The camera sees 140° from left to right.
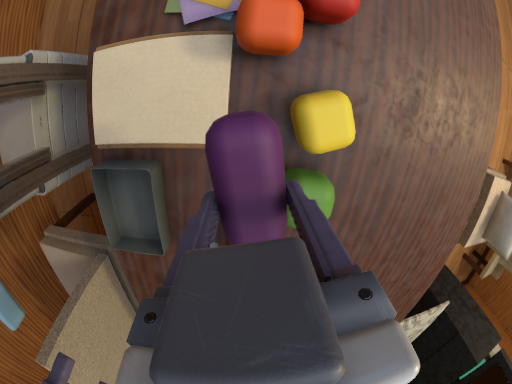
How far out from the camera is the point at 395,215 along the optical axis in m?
0.422

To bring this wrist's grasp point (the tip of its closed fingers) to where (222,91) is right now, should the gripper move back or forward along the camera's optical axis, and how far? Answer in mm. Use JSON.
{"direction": "forward", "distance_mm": 122}

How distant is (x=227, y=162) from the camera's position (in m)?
0.128

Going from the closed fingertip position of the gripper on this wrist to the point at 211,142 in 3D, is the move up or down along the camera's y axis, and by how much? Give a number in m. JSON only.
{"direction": "up", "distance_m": 0.033}

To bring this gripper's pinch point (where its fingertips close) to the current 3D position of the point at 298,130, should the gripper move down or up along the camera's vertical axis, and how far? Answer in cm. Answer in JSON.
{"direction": "up", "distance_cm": 9.0}

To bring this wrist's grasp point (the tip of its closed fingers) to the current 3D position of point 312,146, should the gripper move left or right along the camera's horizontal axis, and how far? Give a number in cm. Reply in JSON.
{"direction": "right", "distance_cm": 8.2}

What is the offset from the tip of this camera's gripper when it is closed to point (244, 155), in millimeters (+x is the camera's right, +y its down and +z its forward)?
(-4, -24, -43)

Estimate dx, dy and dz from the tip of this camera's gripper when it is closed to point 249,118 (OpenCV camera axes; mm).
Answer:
(-1, -48, -43)

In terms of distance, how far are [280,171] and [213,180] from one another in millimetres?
46

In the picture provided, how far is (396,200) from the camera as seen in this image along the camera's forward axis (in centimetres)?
40.4

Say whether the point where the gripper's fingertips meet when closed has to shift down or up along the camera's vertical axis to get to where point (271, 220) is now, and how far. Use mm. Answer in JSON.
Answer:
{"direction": "down", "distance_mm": 18}

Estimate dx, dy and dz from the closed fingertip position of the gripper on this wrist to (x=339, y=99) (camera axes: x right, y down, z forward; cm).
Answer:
(11.7, -12.8, 8.2)

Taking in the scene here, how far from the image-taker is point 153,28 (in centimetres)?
24.2

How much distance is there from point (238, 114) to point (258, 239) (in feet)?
0.297

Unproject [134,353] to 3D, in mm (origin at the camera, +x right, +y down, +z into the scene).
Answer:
(-34, 46, 40)

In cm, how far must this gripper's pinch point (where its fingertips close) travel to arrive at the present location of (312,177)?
15.9

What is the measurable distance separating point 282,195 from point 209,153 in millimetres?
58

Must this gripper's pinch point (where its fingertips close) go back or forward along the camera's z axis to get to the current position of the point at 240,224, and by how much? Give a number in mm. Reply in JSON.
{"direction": "back", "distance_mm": 21}

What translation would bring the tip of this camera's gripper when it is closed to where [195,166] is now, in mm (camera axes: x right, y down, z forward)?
(-101, -46, 182)

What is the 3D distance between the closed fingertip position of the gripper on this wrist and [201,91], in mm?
213
